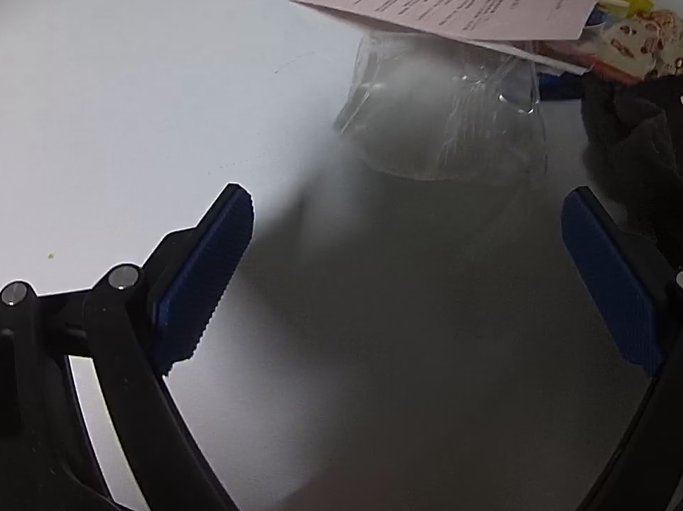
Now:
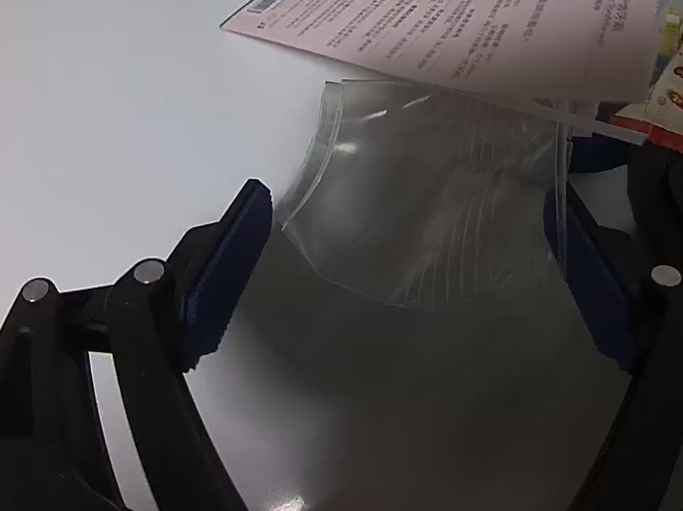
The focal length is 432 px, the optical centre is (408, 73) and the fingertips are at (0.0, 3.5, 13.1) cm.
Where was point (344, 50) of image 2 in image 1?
[387, 14]
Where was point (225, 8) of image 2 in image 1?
out of view
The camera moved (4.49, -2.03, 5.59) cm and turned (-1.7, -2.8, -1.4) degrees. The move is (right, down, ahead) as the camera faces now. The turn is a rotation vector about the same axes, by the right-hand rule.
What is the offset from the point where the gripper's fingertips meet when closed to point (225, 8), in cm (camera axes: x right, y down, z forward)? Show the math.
Match in image 1: out of view, so can't triangulate
Depth ≈ 20.0 cm
Right of the camera ≈ -9.1 cm
Down from the camera ≈ -3.2 cm
Offset = (right, down, depth) − fingertips = (-9.1, -3.2, 20.0) − (0.0, 3.5, 13.1) = (-9.1, -6.7, 6.9) cm
Between the fingers? no
